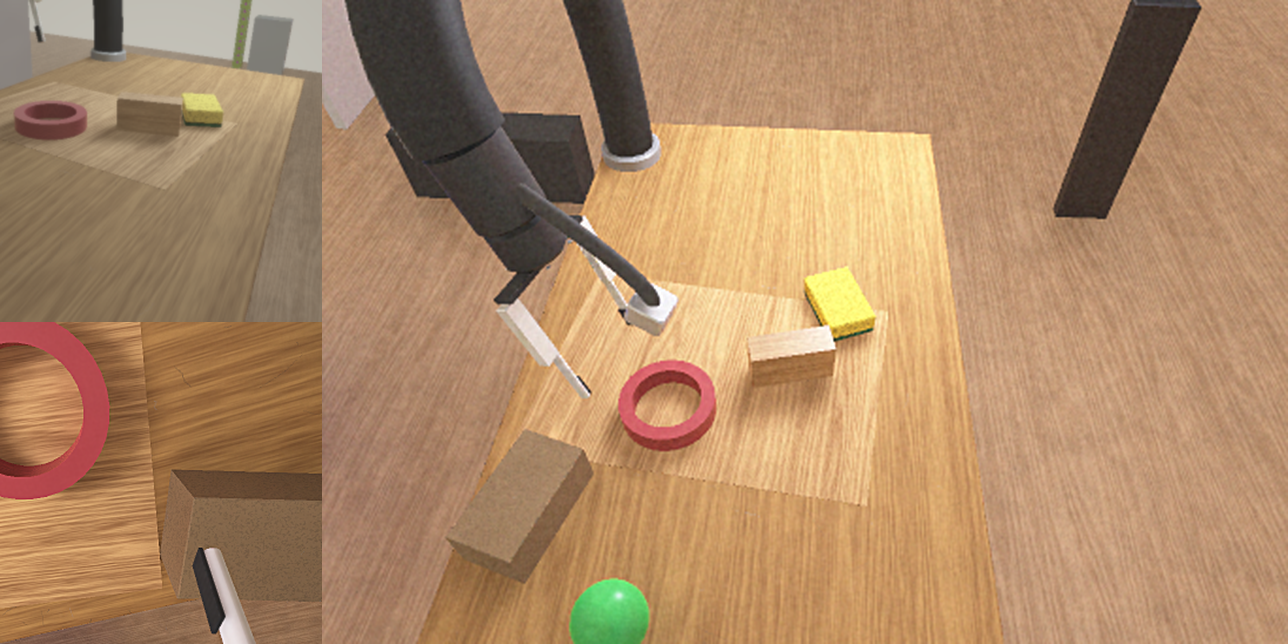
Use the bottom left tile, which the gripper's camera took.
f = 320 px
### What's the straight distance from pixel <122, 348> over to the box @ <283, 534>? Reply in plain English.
The distance of pixel <122, 348> from the box @ <283, 534> is about 143 millimetres.

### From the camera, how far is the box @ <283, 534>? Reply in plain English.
The camera sees the box @ <283, 534> at a depth of 202 millimetres.

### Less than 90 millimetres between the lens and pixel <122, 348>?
no

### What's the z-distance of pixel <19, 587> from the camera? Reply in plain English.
In camera coordinates, pixel <19, 587> has a depth of 234 millimetres.

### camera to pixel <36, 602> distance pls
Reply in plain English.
Pixel <36, 602> lies at roughly 242 millimetres from the camera.

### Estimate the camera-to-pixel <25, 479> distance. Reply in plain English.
In camera coordinates, pixel <25, 479> has a depth of 182 millimetres.

